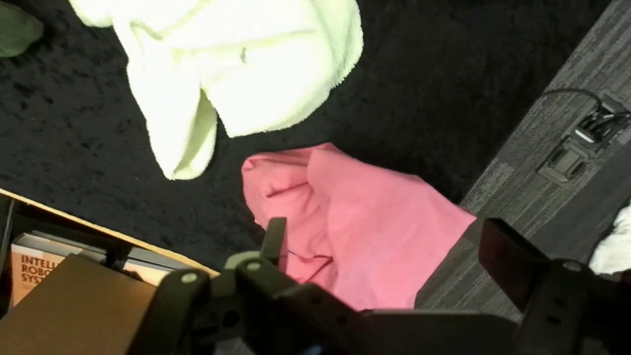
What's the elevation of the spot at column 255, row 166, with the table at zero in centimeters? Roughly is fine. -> 3 centimetres.
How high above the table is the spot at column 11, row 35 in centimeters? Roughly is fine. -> 3 centimetres.
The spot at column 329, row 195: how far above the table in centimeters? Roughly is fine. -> 5 centimetres.
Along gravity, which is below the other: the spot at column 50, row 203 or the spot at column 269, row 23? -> The spot at column 50, row 203.
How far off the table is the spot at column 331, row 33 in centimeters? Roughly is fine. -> 5 centimetres.
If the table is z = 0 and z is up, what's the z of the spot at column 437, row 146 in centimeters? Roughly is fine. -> 0 centimetres.
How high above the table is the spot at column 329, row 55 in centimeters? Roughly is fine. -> 6 centimetres.
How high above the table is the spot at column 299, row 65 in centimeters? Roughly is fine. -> 6 centimetres.
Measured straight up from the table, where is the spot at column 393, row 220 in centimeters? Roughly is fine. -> 5 centimetres.
